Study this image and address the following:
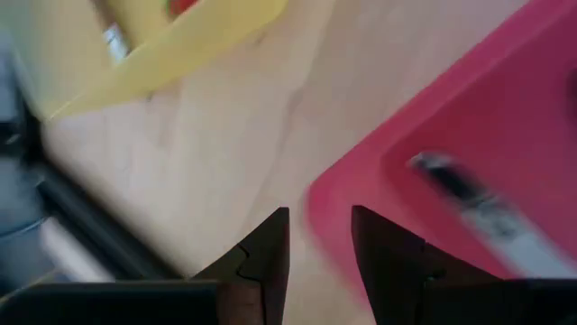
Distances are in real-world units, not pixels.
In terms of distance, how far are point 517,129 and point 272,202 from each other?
0.154 m

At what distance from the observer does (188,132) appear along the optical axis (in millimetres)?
243

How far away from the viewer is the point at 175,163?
26.5 centimetres

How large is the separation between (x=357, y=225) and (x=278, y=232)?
0.099 ft

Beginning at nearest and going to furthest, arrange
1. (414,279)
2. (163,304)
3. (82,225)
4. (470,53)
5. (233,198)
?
1. (163,304)
2. (414,279)
3. (470,53)
4. (233,198)
5. (82,225)

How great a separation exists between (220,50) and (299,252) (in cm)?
15.5

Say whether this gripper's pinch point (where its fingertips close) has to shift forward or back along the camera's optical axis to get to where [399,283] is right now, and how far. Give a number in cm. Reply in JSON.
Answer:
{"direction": "back", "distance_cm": 4.1}

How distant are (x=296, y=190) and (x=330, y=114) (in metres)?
0.060

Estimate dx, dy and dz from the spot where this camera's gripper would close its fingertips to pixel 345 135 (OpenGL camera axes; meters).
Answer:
(0.023, 0.037, -0.066)

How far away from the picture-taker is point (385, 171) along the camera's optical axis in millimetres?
169

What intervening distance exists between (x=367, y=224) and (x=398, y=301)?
24mm

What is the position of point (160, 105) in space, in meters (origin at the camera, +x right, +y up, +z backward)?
(-0.112, 0.052, -0.250)

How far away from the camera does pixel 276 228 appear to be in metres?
0.085

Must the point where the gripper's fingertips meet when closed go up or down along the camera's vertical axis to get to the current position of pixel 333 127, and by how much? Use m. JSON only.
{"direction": "up", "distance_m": 0.042}

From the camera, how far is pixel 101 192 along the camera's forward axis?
35.4 cm

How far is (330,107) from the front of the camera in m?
0.175

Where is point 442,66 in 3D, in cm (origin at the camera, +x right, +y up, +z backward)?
(7.3, 4.8, -14.0)

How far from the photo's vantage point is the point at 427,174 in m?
0.158

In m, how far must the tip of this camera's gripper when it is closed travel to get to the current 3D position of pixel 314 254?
0.116

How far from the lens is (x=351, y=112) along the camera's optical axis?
16.9 centimetres

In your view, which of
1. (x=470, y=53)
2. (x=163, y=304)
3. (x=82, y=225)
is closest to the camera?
(x=163, y=304)

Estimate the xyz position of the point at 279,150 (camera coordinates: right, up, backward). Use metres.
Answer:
(-0.008, 0.011, -0.203)

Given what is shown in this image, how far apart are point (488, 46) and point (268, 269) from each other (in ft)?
0.446

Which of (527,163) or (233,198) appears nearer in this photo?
(527,163)

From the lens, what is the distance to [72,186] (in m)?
0.370

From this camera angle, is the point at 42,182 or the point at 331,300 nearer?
the point at 331,300

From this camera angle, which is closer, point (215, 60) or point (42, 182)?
point (215, 60)
